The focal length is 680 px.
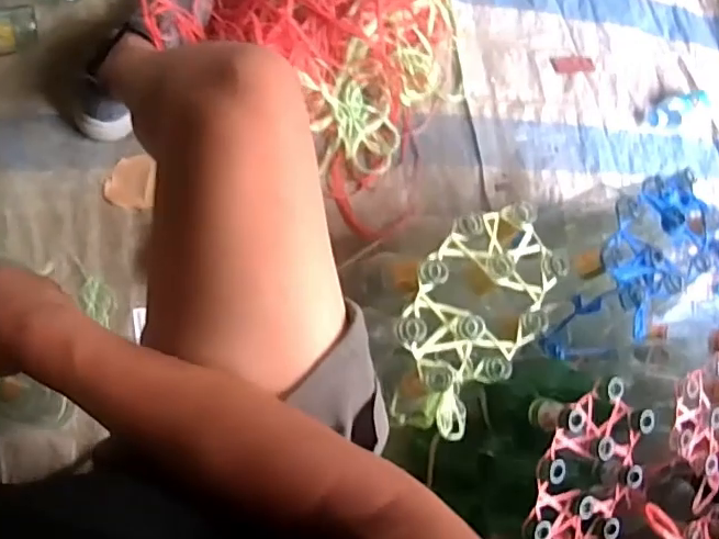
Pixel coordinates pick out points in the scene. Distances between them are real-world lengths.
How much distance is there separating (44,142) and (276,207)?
0.570m

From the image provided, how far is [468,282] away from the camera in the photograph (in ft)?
2.465

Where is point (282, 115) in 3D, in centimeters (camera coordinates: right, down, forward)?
(-5.0, -10.2, 44.0)

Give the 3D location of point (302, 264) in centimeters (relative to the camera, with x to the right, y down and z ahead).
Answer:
(-3.8, -0.3, 45.5)

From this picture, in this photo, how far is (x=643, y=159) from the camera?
3.675ft

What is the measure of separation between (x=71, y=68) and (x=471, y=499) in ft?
2.581

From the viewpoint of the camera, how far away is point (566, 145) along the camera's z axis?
1.075 metres

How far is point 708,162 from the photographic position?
3.850 ft

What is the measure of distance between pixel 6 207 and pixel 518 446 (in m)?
0.728

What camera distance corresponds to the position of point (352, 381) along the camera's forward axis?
1.532ft

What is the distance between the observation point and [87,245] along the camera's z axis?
857 mm

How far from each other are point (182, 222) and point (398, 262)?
0.319 meters

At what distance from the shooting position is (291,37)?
858 millimetres

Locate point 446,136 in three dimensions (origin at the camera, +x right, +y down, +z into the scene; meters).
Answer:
(0.130, -0.196, 0.986)

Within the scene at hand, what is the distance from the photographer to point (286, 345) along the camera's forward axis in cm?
44.4

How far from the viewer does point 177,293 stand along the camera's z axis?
45.7 cm
